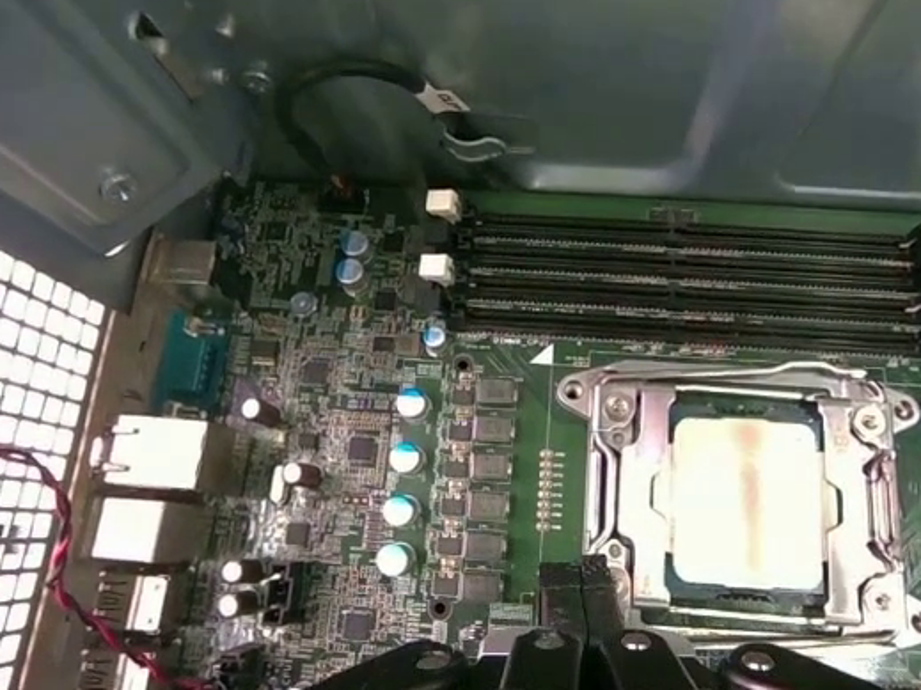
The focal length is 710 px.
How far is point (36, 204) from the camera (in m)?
0.140
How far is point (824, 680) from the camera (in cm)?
10.3
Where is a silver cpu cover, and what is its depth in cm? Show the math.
Pixel: (762, 509)
Endpoints: (588, 506), (899, 509)
Apparent span = √((899 − 588)² + (509 − 506)²) = 311 px
Physical span ≈ 8.3 cm
Distance from the camera = focal length × physical span ÷ apparent span = 710 × 8.3 ÷ 311 = 18.9 cm
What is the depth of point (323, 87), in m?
0.174
